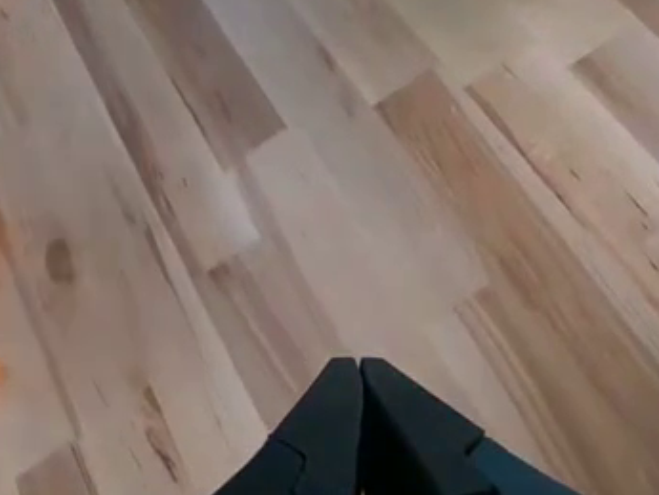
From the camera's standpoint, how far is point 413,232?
31.2cm

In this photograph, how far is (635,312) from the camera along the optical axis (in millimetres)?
275

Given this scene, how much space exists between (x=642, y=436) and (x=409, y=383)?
8.20 inches

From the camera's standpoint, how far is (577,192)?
300mm

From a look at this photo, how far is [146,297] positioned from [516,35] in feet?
0.799

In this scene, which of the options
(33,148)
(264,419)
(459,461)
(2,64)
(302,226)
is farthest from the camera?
(2,64)

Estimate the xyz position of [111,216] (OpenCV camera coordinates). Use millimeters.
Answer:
(-127, -18, 358)

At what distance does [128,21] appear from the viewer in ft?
1.350

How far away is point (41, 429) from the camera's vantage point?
32.0 cm

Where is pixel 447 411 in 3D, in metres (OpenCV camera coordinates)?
(0.016, 0.022, 0.082)

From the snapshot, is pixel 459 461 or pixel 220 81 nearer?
pixel 459 461

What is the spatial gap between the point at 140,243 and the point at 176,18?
0.156 metres

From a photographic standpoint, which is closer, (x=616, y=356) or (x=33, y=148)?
(x=616, y=356)

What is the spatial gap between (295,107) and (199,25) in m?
0.096

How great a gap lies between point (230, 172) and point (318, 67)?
3.12 inches

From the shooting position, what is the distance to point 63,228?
1.192 ft

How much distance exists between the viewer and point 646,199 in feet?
0.955

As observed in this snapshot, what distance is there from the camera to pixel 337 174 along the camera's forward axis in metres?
0.333

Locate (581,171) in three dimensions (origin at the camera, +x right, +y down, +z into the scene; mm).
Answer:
(120, -36, 303)

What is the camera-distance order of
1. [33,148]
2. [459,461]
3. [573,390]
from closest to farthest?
1. [459,461]
2. [573,390]
3. [33,148]

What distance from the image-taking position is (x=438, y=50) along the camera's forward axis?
34.7 centimetres

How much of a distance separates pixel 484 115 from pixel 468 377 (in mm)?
135

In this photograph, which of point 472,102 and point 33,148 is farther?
point 33,148
